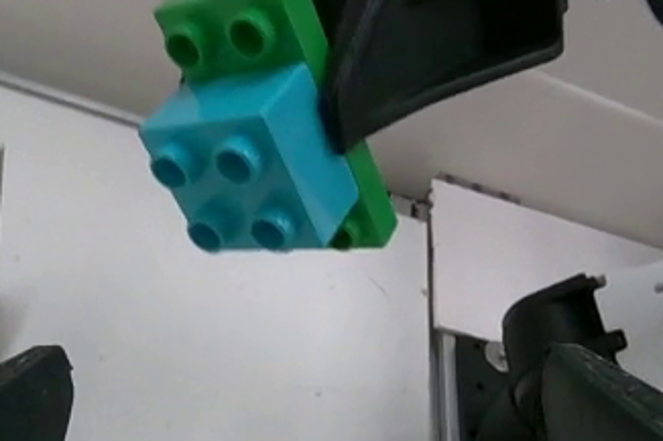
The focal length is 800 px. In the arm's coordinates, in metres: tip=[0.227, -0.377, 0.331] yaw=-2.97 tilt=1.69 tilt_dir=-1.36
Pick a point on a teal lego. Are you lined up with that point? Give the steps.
Teal lego: pixel (247, 161)
Spot straight below the gripper: below the picture
Offset right in the picture ≈ -0.019 m
Offset up in the picture ≈ 0.021 m
Picture right, in the arm's axes = (cos(yaw), sin(yaw)) = (cos(-2.97), sin(-2.97)) = (-0.985, -0.171)
Picture up, in the arm's axes = (-sin(yaw), cos(yaw)) = (0.171, -0.985)
Move = offset right · picture right + offset up · picture up = -0.019 · (-0.985, -0.171) + 0.021 · (0.171, -0.985) = (0.022, -0.017) m
Goal = tip + move = (0.227, -0.377) + (0.022, -0.017) = (0.249, -0.394) m
Distance to move = √(0.022² + (-0.017)²) = 0.028 m
Lined up (within 0.02 m)? 0.028 ≥ 0.02, so no
